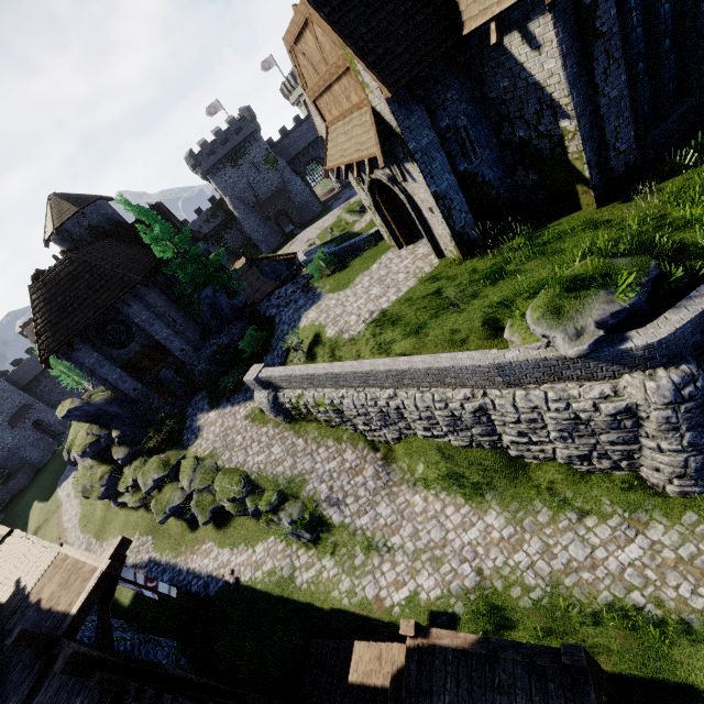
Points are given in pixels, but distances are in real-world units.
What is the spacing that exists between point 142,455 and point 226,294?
1109 centimetres

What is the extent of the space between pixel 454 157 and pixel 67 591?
17600mm

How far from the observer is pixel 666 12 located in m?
9.26

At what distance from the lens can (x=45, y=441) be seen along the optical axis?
48.5m

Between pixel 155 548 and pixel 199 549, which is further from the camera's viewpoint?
pixel 155 548

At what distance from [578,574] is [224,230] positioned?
199 feet

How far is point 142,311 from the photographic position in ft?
67.7

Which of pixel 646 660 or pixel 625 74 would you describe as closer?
pixel 646 660

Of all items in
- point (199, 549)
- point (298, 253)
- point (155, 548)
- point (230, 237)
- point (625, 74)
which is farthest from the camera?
point (230, 237)

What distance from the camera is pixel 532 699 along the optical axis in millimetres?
5688

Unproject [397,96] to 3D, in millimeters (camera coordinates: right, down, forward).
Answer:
(1318, -7385, 10164)

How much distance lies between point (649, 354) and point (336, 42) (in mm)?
11550

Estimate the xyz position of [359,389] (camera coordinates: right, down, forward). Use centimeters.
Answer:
(27, 143, 1325)

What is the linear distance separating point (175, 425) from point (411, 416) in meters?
16.4

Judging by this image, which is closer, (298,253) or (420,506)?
(420,506)

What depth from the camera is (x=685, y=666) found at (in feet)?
23.1

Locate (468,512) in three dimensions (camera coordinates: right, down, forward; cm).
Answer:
(372, 513, 1129)

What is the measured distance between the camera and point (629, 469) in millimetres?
9148

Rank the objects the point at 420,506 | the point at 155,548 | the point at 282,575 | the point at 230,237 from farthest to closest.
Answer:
the point at 230,237, the point at 155,548, the point at 282,575, the point at 420,506

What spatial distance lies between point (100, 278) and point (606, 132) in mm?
23454

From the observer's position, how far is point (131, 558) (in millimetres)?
19750

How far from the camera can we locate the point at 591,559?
29.4 ft

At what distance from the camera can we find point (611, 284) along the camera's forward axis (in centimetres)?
757
